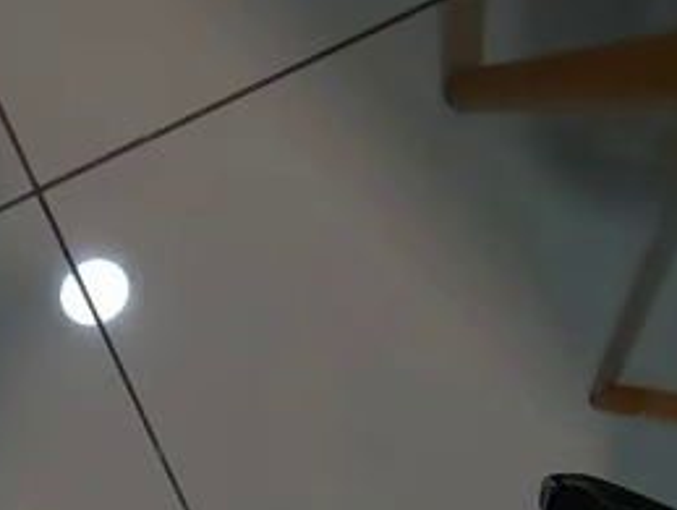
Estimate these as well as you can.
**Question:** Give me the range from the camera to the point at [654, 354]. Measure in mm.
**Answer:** Maybe 923 millimetres.

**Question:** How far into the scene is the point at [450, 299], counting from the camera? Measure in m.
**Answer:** 0.827 metres from the camera.

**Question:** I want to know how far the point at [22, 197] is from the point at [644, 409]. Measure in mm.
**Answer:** They're about 547 millimetres apart.

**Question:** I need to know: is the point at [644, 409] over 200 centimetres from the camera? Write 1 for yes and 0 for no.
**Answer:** 0

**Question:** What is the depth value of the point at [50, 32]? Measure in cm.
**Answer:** The camera is 61.6 centimetres from the point at [50, 32].

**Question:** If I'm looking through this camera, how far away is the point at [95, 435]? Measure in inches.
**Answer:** Approximately 28.5 inches.

